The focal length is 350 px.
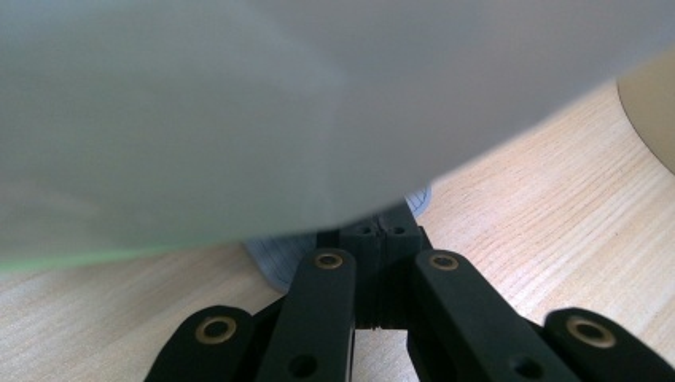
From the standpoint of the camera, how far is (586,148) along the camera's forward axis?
171 millimetres

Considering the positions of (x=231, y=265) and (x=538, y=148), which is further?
(x=538, y=148)

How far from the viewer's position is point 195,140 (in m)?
0.114

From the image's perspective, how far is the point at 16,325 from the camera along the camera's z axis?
0.100 metres

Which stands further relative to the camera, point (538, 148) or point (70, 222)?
point (538, 148)

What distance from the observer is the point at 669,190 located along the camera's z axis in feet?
0.536

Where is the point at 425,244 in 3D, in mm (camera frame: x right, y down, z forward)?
(22, 13, 88)

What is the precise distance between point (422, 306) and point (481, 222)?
0.277ft

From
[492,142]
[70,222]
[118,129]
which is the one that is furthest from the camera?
[492,142]

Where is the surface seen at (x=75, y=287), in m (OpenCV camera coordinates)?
(-0.082, 0.030, 0.107)

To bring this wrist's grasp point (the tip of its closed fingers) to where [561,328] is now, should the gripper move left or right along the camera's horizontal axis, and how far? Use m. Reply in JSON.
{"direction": "right", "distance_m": 0.027}

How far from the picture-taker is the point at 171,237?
98 millimetres

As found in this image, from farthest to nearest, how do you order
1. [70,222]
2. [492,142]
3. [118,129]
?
1. [492,142]
2. [118,129]
3. [70,222]

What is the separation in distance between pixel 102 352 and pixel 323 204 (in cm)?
7.8

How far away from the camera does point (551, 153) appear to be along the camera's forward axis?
0.166m

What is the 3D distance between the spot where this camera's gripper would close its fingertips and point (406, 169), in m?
0.029

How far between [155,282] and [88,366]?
0.090 ft

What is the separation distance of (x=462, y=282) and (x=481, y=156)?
10.5cm

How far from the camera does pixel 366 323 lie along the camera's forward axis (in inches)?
3.29

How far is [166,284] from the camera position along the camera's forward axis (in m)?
0.112

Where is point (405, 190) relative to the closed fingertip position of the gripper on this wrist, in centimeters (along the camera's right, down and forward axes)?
(1.5, -0.8, 1.2)

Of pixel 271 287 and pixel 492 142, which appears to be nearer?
pixel 271 287

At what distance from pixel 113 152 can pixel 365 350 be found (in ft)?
0.333

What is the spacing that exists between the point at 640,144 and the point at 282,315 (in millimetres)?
211

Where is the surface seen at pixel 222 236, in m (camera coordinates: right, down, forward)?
(-0.034, 0.013, 0.100)

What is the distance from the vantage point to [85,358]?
98mm

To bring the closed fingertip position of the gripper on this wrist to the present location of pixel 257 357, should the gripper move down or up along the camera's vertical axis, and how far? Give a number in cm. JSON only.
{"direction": "down", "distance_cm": 2.1}
